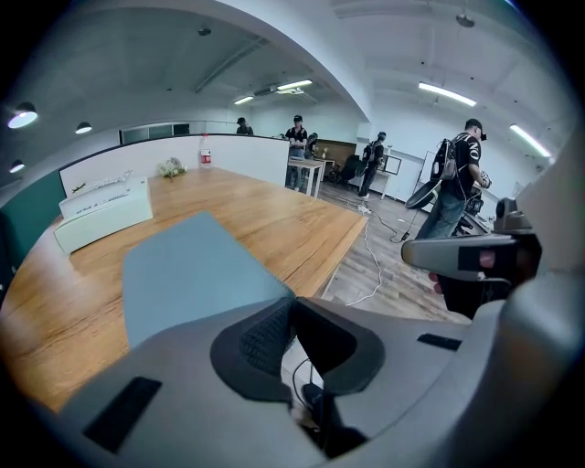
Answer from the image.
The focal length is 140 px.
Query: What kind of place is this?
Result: a large indoor room like an office or workshop
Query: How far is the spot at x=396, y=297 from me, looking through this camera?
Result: 1.0 metres
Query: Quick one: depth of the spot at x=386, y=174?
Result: 3.3 metres
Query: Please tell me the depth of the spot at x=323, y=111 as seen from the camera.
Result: 3.8 metres
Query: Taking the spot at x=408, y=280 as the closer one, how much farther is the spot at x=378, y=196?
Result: 2.6 metres
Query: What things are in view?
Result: a wooden table, a white box, a blue-grey flat object, a bottle, a small plant or flowers, people, cables, ceiling lights
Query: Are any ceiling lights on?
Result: yes, several are lit
